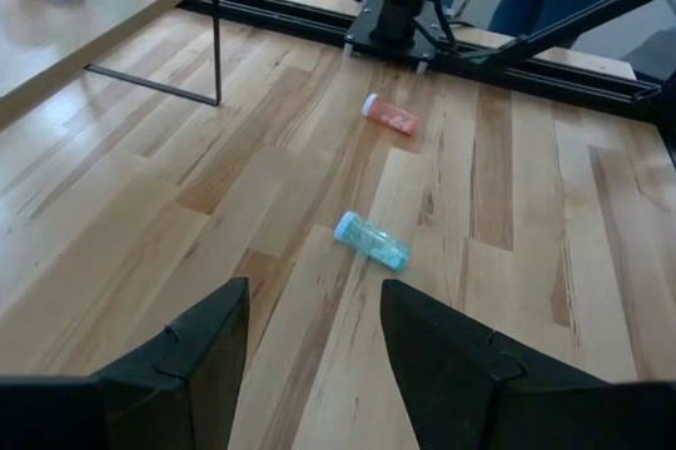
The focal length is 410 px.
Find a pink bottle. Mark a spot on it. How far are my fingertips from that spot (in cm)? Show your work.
Where the fingertips would meet: at (323, 299), depth ≈ 11.0 cm
Pink bottle: at (378, 110), depth ≈ 47.0 cm
Ahead = object depth - fingertip depth = 47.0 - 11.0 = 36.0 cm
Right of the fingertips ≈ 9.8 cm
Down from the fingertips ≈ -15.6 cm
Total distance = √(ahead² + right² + down²) = √(36.0² + 9.8² + (-15.6)²) = 40.4 cm
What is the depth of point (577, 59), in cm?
59.9
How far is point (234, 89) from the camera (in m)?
0.496
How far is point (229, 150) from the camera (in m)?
0.422
